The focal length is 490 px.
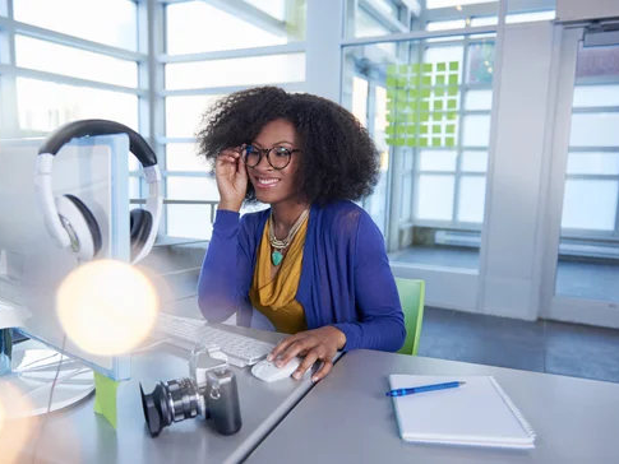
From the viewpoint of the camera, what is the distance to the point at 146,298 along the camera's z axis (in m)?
0.66

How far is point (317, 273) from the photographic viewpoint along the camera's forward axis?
144 cm

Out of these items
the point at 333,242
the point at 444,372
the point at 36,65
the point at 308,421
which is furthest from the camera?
the point at 36,65

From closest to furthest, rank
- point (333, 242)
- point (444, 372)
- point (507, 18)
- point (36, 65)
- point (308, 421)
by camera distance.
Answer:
point (308, 421) → point (444, 372) → point (333, 242) → point (507, 18) → point (36, 65)

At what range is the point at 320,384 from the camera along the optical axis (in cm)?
95

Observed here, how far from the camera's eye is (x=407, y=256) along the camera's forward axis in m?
4.70

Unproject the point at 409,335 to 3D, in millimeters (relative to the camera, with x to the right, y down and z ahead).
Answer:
(295, 310, 1467)

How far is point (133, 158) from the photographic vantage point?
0.64 meters

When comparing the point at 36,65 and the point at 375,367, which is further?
the point at 36,65

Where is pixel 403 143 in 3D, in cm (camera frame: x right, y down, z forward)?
(83, -79, 438)

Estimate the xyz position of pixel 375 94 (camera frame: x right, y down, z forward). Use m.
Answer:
(0.61, -1.26, 4.52)

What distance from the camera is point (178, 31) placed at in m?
5.79

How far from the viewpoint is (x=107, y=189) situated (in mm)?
592

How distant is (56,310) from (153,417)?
0.72 ft

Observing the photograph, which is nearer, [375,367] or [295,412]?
[295,412]

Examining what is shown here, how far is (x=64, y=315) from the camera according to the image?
699mm

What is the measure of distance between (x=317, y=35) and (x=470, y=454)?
14.1 feet

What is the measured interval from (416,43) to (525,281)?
2169 mm

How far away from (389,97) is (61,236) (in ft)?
13.4

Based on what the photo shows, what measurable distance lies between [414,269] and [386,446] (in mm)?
3635

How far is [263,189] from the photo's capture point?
155 centimetres

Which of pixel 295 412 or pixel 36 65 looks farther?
pixel 36 65

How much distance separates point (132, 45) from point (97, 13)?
0.63 meters
